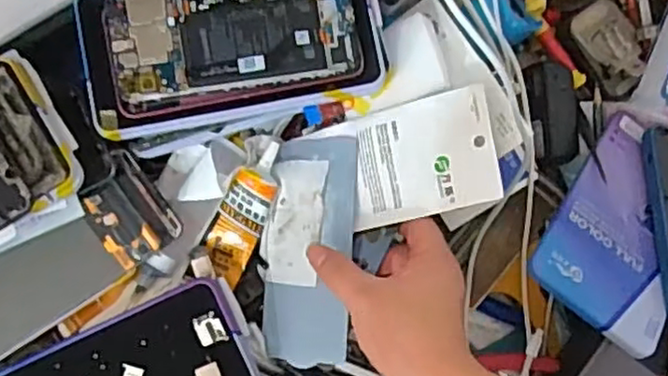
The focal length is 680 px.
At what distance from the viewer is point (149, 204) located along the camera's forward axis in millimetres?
473

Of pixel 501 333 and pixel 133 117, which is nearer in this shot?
pixel 133 117

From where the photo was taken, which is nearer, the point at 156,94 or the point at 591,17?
the point at 156,94

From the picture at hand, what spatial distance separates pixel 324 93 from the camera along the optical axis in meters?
0.450

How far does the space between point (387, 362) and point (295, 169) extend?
167 millimetres

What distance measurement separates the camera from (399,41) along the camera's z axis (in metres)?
0.482

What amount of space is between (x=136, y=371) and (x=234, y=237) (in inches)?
4.48

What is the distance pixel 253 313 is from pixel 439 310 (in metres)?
0.163

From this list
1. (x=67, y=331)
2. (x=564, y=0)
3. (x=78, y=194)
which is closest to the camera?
(x=78, y=194)

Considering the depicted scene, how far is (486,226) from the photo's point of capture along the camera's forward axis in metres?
0.503

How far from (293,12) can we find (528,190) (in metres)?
0.216

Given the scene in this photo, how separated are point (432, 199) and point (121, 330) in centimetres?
23.1

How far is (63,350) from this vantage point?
47.5 cm

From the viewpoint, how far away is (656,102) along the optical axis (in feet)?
1.713

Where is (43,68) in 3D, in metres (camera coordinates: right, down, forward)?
(-0.188, -0.077, 0.454)

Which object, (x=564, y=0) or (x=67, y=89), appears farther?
(x=564, y=0)

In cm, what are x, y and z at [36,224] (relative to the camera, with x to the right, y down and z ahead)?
(-17.8, 2.2, 42.0)

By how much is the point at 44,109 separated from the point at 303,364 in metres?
0.237

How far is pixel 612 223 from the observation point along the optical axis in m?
0.474

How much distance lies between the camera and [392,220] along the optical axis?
0.469 meters

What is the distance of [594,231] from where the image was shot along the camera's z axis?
468 millimetres

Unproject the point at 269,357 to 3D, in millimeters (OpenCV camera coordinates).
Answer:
(-46, 121, 490)

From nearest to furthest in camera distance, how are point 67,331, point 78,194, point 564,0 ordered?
1. point 78,194
2. point 67,331
3. point 564,0
